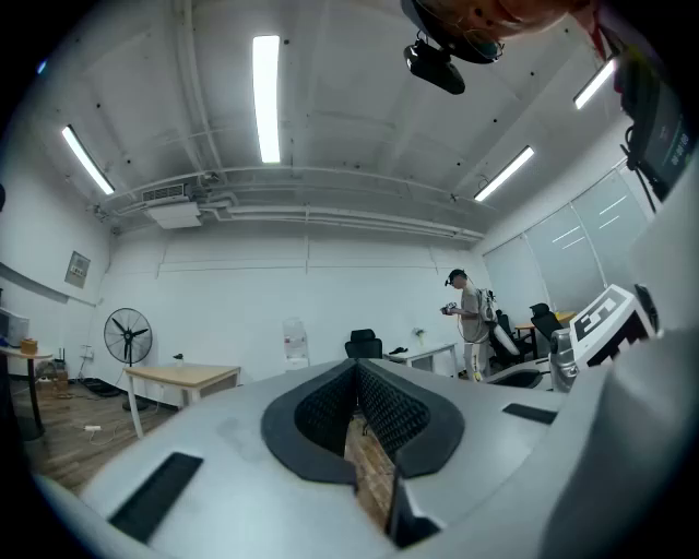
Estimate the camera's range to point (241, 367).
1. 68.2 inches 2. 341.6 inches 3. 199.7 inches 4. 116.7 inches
1
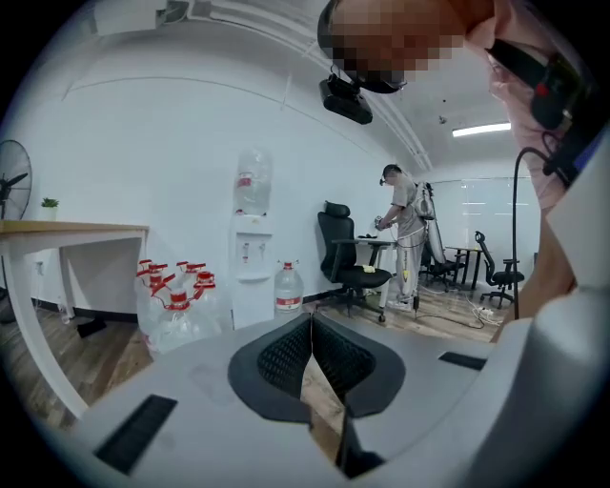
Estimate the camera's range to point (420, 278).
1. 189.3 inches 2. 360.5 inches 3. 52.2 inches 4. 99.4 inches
4
